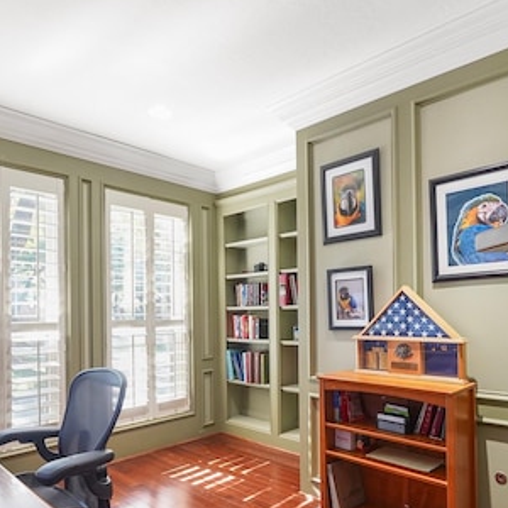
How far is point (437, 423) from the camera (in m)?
2.13
